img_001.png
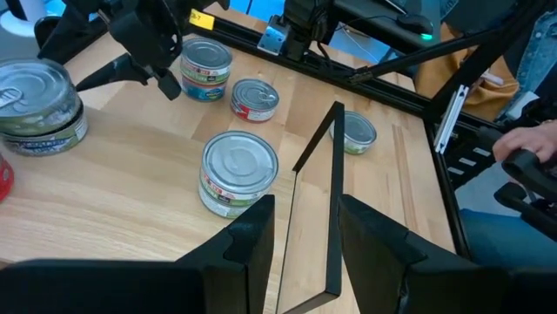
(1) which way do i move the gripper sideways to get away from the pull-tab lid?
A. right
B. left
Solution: A
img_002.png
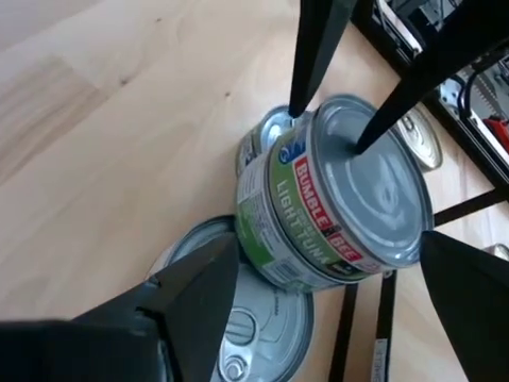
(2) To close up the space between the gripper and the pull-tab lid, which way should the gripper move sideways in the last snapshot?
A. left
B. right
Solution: B
